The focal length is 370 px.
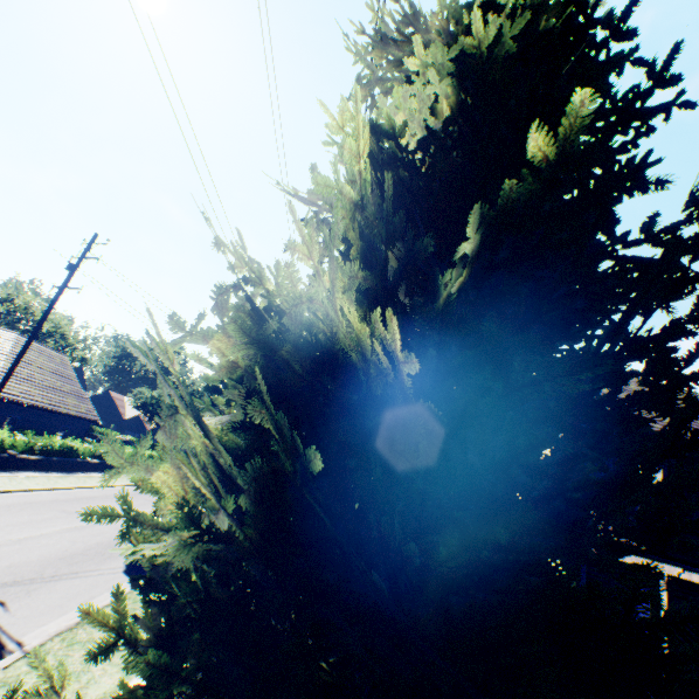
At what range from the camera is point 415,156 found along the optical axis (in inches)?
98.2

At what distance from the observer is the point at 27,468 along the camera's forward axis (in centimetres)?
2207

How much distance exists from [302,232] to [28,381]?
3261 cm

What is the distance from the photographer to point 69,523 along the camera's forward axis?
15.2 meters

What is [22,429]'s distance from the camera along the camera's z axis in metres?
23.0

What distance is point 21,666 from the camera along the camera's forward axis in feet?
21.6

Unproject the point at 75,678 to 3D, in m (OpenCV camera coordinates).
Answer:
(-4.77, 5.72, 6.69)

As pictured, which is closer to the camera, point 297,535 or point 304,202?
point 297,535

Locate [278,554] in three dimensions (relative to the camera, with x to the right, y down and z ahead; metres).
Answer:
(-0.23, 0.66, 1.22)

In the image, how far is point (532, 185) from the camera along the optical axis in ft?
4.95

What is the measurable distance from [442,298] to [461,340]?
0.52m

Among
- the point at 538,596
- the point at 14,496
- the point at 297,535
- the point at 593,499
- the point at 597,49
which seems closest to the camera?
the point at 297,535

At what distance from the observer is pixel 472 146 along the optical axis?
6.90 ft

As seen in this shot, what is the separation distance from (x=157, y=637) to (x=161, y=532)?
1.84 feet

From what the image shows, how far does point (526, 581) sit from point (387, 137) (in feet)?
7.63

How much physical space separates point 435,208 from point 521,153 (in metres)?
0.61

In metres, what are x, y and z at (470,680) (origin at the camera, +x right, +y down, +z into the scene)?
(0.42, 1.14, 1.31)

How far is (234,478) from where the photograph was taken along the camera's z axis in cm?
145

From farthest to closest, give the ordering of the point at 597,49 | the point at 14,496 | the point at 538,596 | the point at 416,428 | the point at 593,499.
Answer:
the point at 14,496, the point at 597,49, the point at 593,499, the point at 538,596, the point at 416,428

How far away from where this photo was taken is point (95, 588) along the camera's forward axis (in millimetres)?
10427

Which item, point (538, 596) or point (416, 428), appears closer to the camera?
point (416, 428)

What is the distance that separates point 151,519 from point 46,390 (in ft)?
105

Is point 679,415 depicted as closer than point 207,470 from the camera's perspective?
Yes
